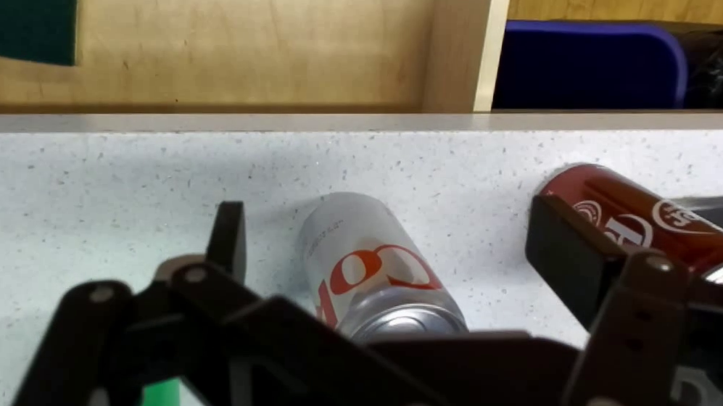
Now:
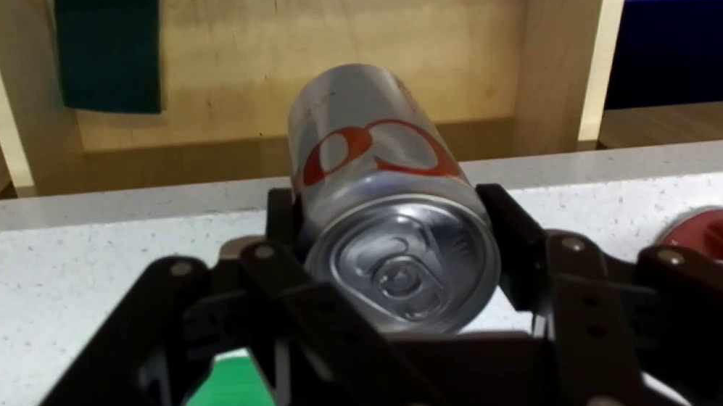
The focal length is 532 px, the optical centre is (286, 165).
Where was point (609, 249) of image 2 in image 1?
[495, 201]
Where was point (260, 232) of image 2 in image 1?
[157, 155]
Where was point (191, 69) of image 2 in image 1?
[109, 26]
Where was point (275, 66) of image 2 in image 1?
[195, 31]
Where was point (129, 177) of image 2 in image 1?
hidden
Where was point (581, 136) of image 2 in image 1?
[475, 103]
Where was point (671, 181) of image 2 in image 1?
[549, 136]
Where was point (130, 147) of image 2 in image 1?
[39, 102]
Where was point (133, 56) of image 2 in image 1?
[50, 3]
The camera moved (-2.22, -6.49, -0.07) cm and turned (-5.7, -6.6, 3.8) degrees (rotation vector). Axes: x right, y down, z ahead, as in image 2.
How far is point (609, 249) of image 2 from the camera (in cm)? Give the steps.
Same point in image 1: (495, 201)
Lens distortion: small
Without the rotation = (495, 201) rotated by (5.7, 6.6, -3.8) degrees = (570, 132)
Disparity in y = 132 − 249 = -117 px
Pixels from centre = 132 − 165 = -33 px
Depth = (focal length × move down − pixels from centre × move ahead) ÷ disparity = (532 × (-6.49) − (-33) × (-0.07)) ÷ (-117) = (-3452.68 − 2.31) ÷ (-117) = -3454.99 ÷ (-117) = 29.5 cm
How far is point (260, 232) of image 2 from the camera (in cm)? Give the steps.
Same point in image 1: (157, 155)
Lens distortion: small
Without the rotation = (157, 155) rotated by (5.7, 6.6, -3.8) degrees = (218, 109)
Disparity in y = 109 − 232 = -123 px
Pixels from centre = 109 − 165 = -56 px
Depth = (focal length × move down − pixels from centre × move ahead) ÷ disparity = (532 × (-6.49) − (-56) × (-0.07)) ÷ (-123) = (-3452.68 − 3.92) ÷ (-123) = -3456.6 ÷ (-123) = 28.1 cm
